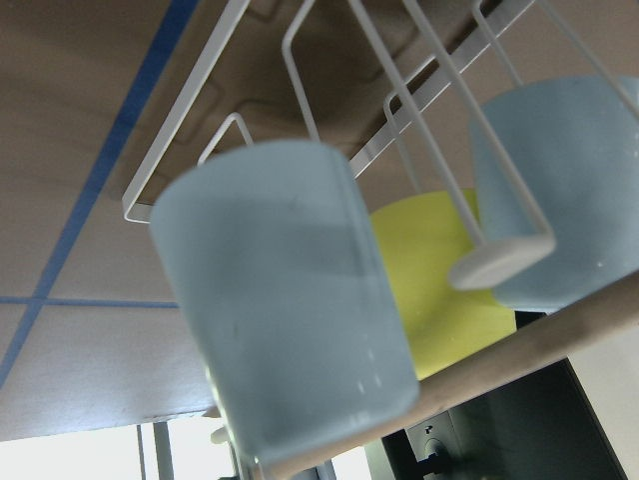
Input: the camera and pixel x=174, y=48 more than 40 centimetres apart?
(A) Yes (B) No
Output: B
Input: Can you tell me whether pixel x=87, y=389 or pixel x=252, y=351 is closer to the camera?
(A) pixel x=252, y=351 (B) pixel x=87, y=389
Output: A
Input: what is the distance from camera to pixel x=462, y=446 minus the distance to pixel x=219, y=162
(A) 48.9 centimetres (B) 29.6 centimetres
Output: A
Input: So how far away from us is pixel x=427, y=140 in this picture?
(A) 14.3 centimetres (B) 23.5 centimetres
Output: A
